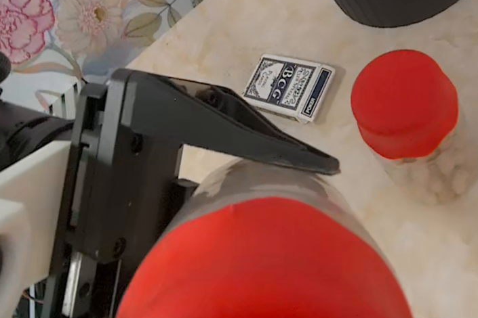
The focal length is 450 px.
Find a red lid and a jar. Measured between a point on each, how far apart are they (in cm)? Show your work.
Red lid: at (405, 95), depth ≈ 31.0 cm
Jar: at (419, 137), depth ≈ 30.2 cm
Difference in the image plane ≈ 2.7 cm
Depth difference = 31.0 − 30.2 = 0.8 cm
Total distance = √(difference in the image plane² + depth difference²) = √(2.7² + 0.8²) = 2.8 cm
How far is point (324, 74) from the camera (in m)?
0.51
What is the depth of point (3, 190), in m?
0.14
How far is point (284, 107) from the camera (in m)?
0.51
